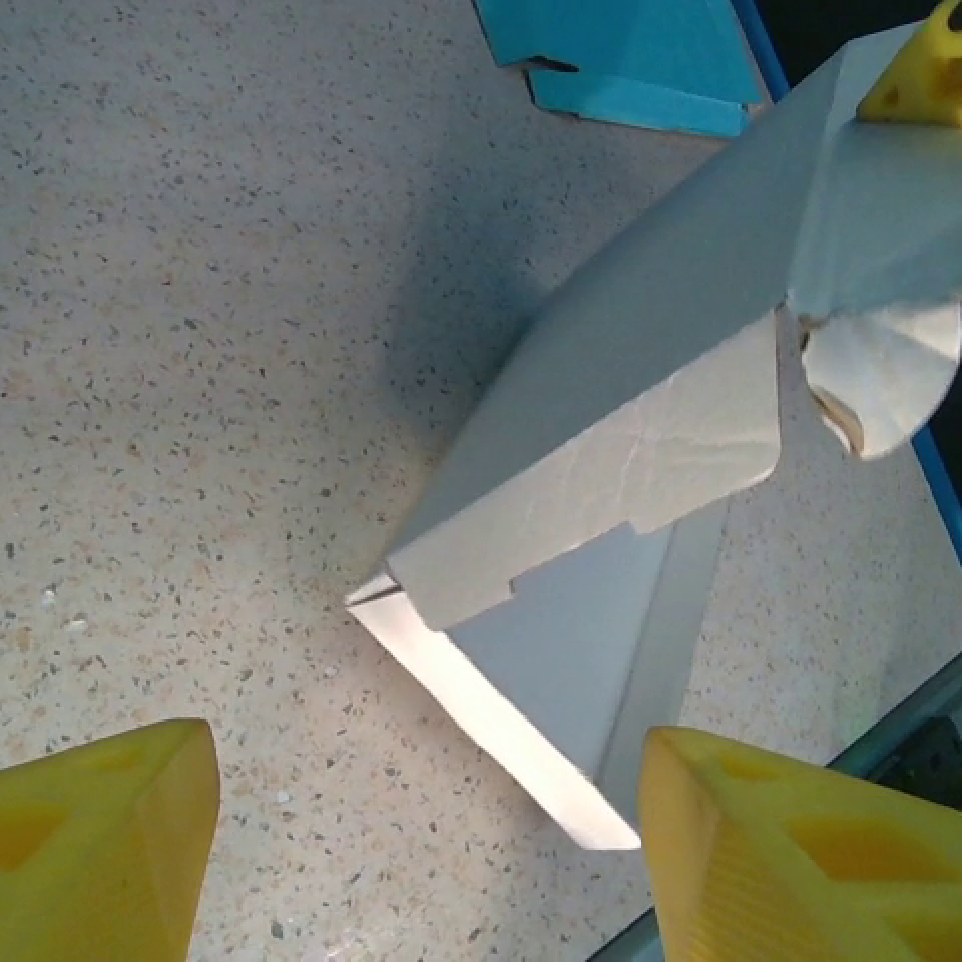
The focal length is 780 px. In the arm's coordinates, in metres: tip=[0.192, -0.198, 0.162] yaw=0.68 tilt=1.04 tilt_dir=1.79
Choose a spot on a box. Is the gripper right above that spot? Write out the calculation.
Box: pixel (620, 502)
Going straight down, the gripper lands at: (84, 791)
Gap right in the picture ≈ 0.077 m
Gap up in the picture ≈ 0.062 m
Picture right, in the arm's axes = (cos(yaw), sin(yaw)) = (cos(0.68), sin(0.68)) = (0.778, 0.629)
Picture up, in the arm's axes = (-sin(yaw), cos(yaw)) = (-0.629, 0.778)
Move = gap right × picture right + gap up × picture up = 0.077 × (0.778, 0.629) + 0.062 × (-0.629, 0.778) = (0.021, 0.097) m
New position = tip + move = (0.192, -0.198) + (0.021, 0.097) = (0.213, -0.101) m
Length of the move = √(0.021² + 0.097²) = 0.099 m
Lined up (within 0.02 m)? 0.099 ≥ 0.02, so no
